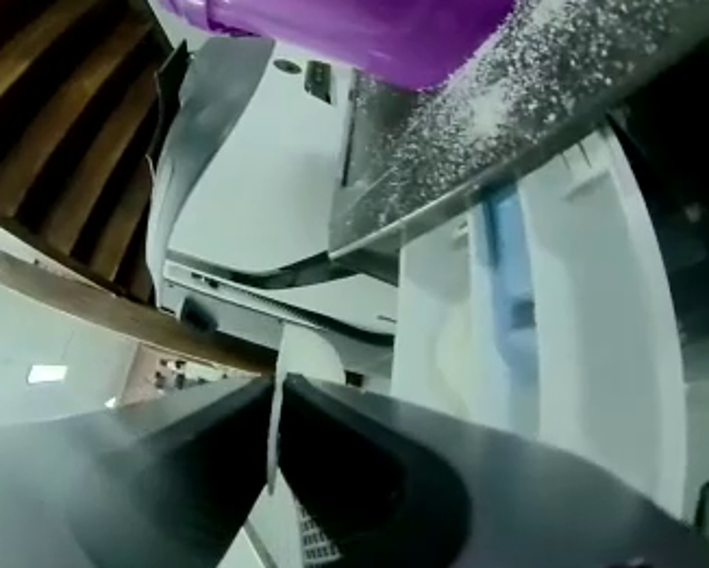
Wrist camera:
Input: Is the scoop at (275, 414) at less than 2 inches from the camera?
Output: Nope.
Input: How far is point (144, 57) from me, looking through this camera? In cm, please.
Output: 125.4
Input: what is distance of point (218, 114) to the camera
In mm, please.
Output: 411
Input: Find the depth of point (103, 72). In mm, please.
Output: 981
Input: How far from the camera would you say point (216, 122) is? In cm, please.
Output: 40.8
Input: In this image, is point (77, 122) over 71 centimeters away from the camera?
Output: Yep.
